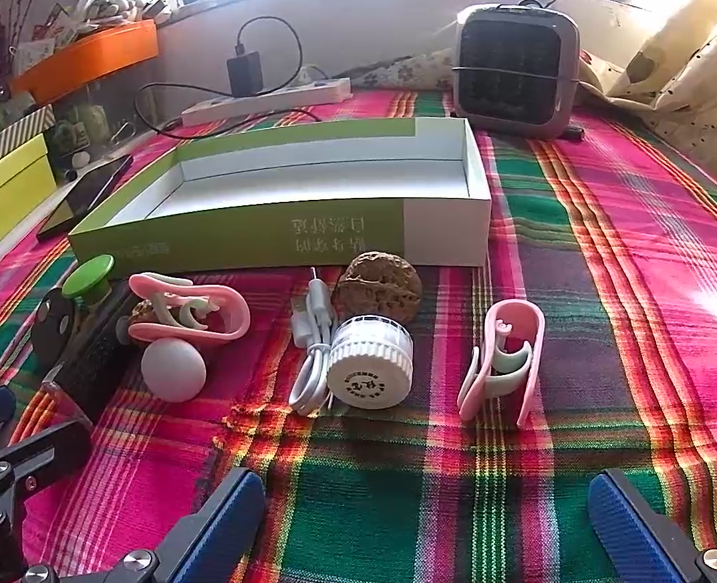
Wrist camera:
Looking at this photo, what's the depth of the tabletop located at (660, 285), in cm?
Roughly 16.8cm from the viewpoint.
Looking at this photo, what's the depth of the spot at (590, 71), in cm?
Roughly 44.8cm from the viewpoint.
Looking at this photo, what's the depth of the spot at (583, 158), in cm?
Roughly 31.4cm from the viewpoint.
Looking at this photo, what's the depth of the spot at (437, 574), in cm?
Roughly 8.5cm from the viewpoint.
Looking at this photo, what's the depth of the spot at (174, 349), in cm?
Roughly 13.6cm from the viewpoint.
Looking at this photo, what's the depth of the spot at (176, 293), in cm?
Roughly 14.2cm from the viewpoint.
